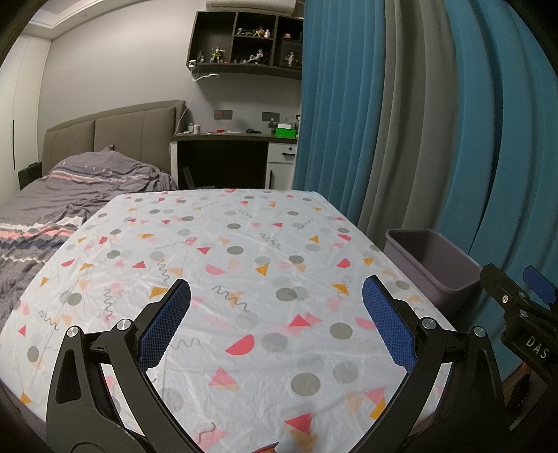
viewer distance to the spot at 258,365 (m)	0.20
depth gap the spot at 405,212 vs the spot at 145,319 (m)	0.53
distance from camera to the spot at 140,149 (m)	1.43
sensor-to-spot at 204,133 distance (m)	1.39
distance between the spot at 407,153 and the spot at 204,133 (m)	1.33
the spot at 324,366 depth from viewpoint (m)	0.20
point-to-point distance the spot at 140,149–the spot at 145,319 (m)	1.86
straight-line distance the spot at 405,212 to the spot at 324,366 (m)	0.57
